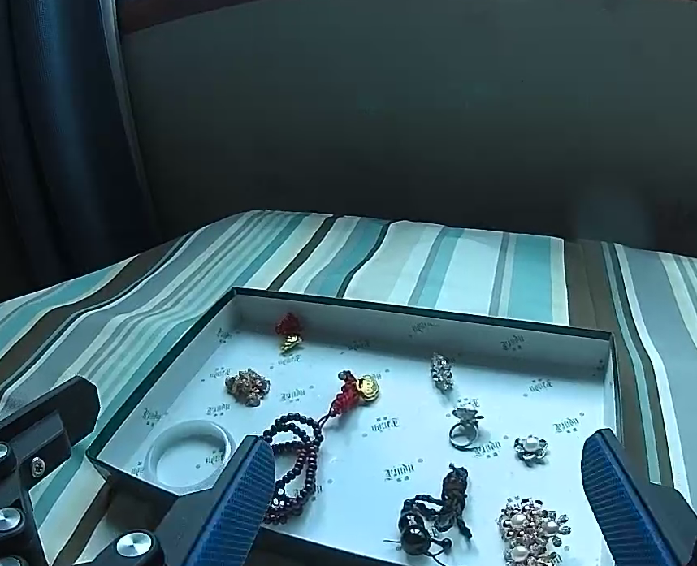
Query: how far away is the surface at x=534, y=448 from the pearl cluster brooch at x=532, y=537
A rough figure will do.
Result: roughly 7cm
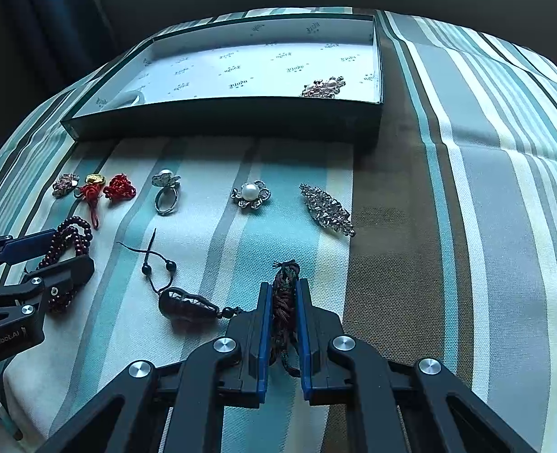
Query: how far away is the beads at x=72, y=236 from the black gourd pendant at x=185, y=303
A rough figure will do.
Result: roughly 12cm
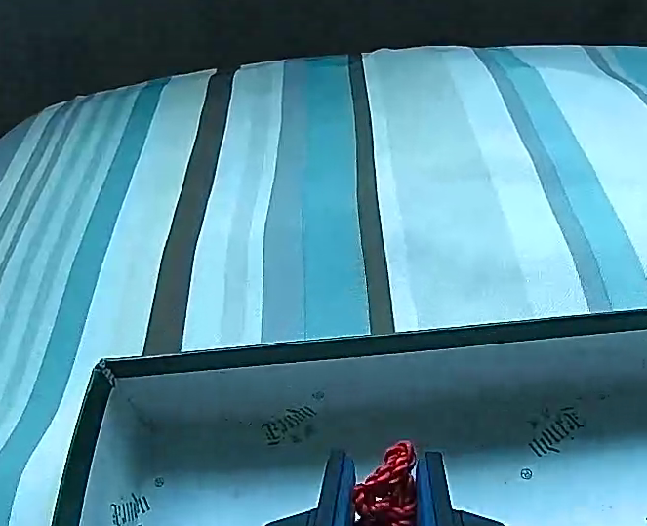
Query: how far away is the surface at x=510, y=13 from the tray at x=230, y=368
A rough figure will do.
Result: roughly 53cm
